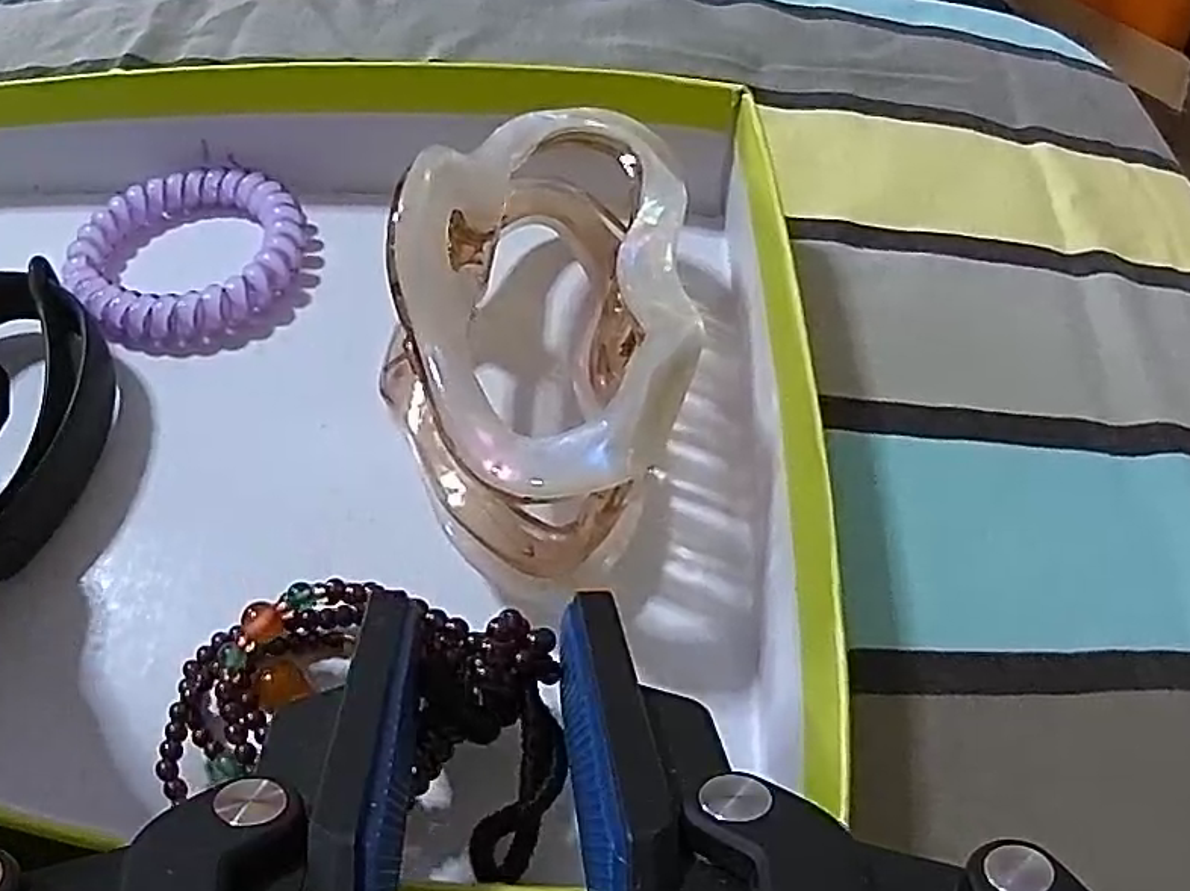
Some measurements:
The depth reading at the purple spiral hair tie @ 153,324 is 18 cm.
